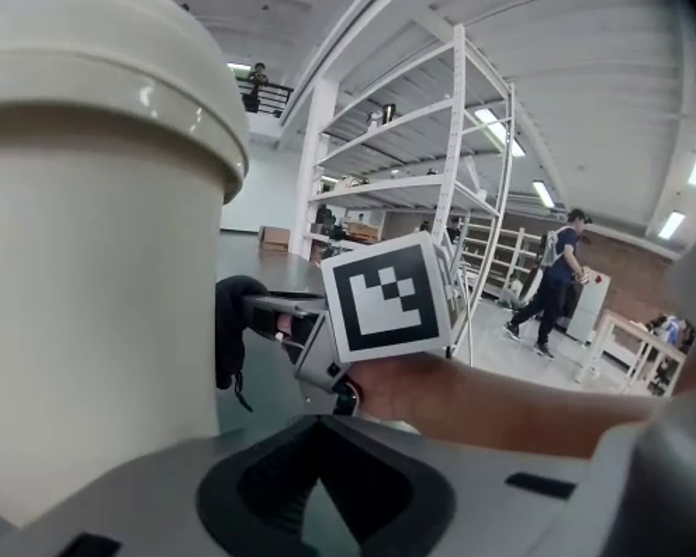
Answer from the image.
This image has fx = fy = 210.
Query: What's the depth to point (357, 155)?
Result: 189.9 centimeters
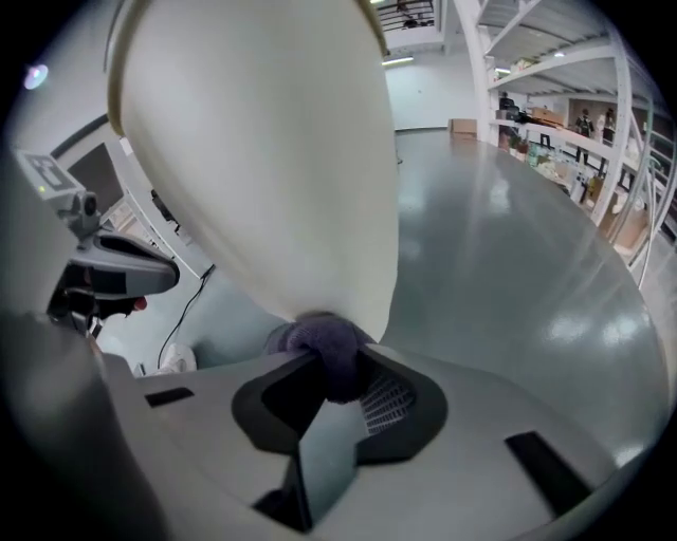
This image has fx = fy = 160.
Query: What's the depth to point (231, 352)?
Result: 31.1 centimeters
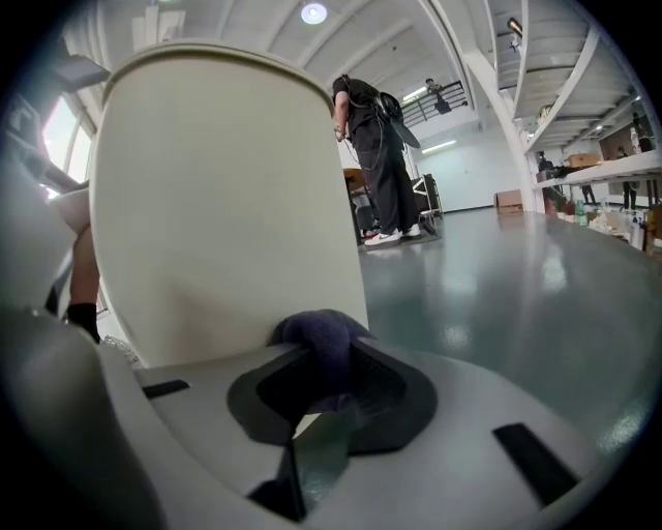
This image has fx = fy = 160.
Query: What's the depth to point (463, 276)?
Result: 38.3 centimeters
